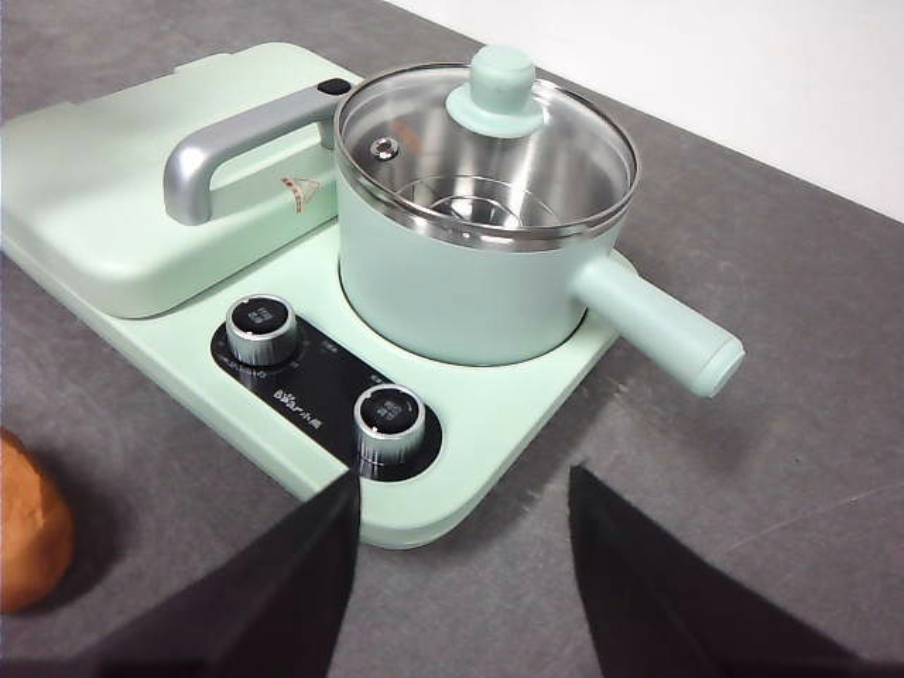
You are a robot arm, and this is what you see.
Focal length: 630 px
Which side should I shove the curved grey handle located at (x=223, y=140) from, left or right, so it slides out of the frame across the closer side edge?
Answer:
right
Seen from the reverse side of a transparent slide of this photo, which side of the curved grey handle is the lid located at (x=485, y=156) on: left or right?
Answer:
left
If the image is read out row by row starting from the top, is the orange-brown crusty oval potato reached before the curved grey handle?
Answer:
no
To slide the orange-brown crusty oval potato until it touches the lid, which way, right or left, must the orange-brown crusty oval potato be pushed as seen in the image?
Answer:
right
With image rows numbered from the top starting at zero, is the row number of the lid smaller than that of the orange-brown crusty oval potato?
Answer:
yes
